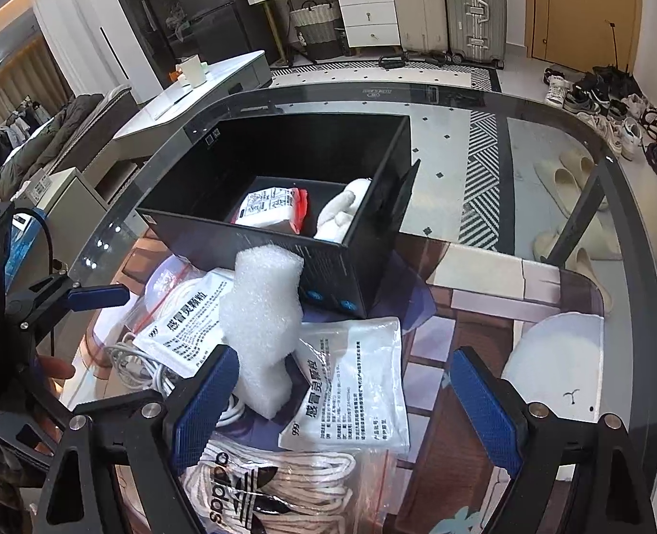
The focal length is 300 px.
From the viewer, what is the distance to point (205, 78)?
93.6 cm

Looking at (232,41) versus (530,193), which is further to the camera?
(232,41)

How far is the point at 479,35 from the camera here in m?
1.110

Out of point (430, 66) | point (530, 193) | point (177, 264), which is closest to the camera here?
point (177, 264)

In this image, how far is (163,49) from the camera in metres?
1.851

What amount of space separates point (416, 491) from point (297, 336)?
10.8 cm

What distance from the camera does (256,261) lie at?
13.0 cm

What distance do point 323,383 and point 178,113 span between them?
1.004m

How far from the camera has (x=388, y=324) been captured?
0.172m

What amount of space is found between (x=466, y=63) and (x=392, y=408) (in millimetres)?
1909

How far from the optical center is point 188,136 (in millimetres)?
470

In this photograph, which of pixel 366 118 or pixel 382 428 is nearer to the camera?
pixel 382 428

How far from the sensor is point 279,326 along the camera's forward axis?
0.430 ft

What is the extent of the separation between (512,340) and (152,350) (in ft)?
0.707

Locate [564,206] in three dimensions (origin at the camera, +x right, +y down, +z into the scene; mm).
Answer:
(689, -183, 648)

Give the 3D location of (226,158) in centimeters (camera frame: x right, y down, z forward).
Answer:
(-9.9, -10.4, 25.9)

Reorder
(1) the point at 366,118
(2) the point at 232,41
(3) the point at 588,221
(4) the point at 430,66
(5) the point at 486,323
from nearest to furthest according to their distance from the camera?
(5) the point at 486,323 < (1) the point at 366,118 < (3) the point at 588,221 < (4) the point at 430,66 < (2) the point at 232,41

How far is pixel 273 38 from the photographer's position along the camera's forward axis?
5.744 ft

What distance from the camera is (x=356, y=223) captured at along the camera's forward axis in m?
0.127

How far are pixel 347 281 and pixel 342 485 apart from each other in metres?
0.102

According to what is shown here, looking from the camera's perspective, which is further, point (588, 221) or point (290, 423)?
point (588, 221)

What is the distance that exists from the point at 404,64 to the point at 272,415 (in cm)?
184.1

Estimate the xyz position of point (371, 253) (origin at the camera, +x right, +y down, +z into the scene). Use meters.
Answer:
(0.023, -0.007, 0.155)
